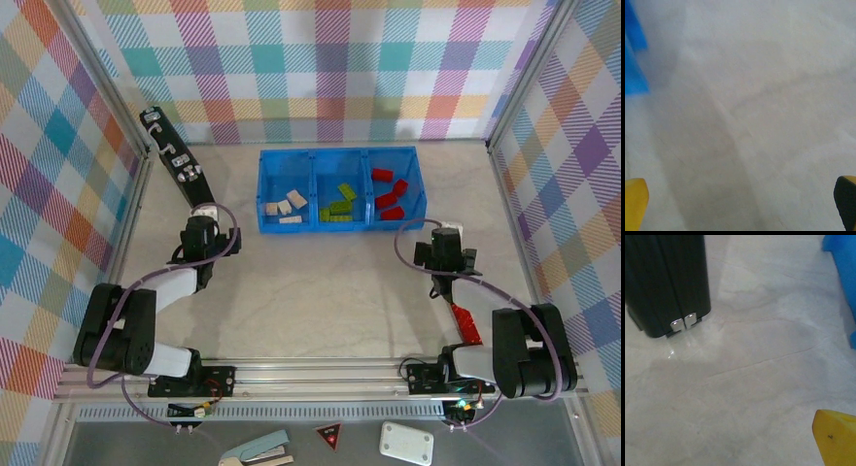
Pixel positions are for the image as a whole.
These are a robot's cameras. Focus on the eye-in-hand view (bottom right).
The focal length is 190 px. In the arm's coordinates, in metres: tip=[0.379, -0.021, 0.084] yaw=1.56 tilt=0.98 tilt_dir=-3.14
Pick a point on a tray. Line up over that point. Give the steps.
Tray: pixel (854, 288)
Spot straight below the gripper: (716, 436)
Error right in the image ≈ 0.133 m
Error up in the image ≈ 0.121 m
Image right, in the arm's axes = (cos(yaw), sin(yaw)) = (cos(1.56), sin(1.56)) = (0.011, 1.000)
Image up, in the arm's axes = (-sin(yaw), cos(yaw)) = (-1.000, 0.011)
Move = error right · image right + error up · image up = 0.133 · (0.011, 1.000) + 0.121 · (-1.000, 0.011) = (-0.120, 0.134) m
Goal = tip + move = (0.379, -0.021) + (-0.120, 0.134) = (0.259, 0.113) m
Length of the move = √((-0.120)² + 0.134²) = 0.180 m
Lined up already (within 0.02 m)? 0.180 ≥ 0.02, so no
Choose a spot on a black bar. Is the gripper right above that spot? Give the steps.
Black bar: pixel (657, 279)
Spot straight below the gripper: (716, 436)
Error right in the image ≈ -0.035 m
Error up in the image ≈ 0.081 m
Image right, in the arm's axes = (cos(yaw), sin(yaw)) = (cos(1.56), sin(1.56)) = (0.011, 1.000)
Image up, in the arm's axes = (-sin(yaw), cos(yaw)) = (-1.000, 0.011)
Move = error right · image right + error up · image up = -0.035 · (0.011, 1.000) + 0.081 · (-1.000, 0.011) = (-0.081, -0.034) m
Goal = tip + move = (0.379, -0.021) + (-0.081, -0.034) = (0.298, -0.055) m
Length of the move = √((-0.081)² + (-0.034)²) = 0.088 m
Lined up (within 0.02 m)? 0.088 ≥ 0.02, so no
